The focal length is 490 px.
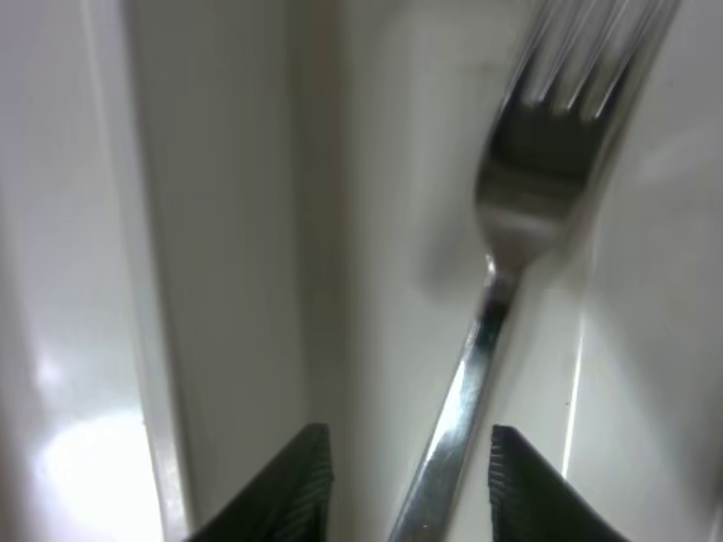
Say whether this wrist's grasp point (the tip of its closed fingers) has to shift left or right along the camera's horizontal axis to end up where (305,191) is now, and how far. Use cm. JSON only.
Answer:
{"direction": "left", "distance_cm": 2.2}

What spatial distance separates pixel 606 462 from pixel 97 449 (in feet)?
0.47

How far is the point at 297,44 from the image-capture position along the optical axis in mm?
112

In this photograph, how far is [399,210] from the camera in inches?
4.71

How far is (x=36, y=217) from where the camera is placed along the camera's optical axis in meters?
0.13

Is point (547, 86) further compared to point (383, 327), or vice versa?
point (383, 327)

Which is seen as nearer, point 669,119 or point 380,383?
point 669,119

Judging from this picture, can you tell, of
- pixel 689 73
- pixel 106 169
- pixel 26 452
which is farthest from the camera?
pixel 26 452

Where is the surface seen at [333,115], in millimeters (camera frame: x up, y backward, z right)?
(37, -115, -6)

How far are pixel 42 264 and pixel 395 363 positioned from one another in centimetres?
9.5

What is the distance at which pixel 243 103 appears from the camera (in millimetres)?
113

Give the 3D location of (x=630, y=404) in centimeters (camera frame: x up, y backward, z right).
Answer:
(-3.6, -12.5, 7.2)

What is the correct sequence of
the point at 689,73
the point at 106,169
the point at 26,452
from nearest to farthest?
the point at 689,73, the point at 106,169, the point at 26,452

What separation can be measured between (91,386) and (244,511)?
0.10 meters

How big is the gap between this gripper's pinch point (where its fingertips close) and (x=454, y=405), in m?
0.04

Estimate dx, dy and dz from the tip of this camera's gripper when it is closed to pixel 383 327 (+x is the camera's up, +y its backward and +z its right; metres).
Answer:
(0.020, -0.034, -0.002)

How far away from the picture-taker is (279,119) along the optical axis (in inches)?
4.50

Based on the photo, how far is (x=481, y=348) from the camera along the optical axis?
12.7 cm

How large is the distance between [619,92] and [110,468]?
6.66 inches

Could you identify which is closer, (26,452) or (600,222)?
(600,222)

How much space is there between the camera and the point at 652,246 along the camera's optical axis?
0.11 m

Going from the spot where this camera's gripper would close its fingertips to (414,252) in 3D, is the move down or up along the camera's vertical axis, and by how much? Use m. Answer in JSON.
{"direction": "up", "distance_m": 0.039}

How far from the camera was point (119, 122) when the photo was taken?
119 millimetres

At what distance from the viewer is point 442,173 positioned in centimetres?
11.6

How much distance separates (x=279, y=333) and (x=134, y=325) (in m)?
0.04

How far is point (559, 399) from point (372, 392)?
5.0 centimetres

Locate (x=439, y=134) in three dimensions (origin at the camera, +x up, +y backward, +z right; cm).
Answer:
(3.2, -11.4, 1.8)
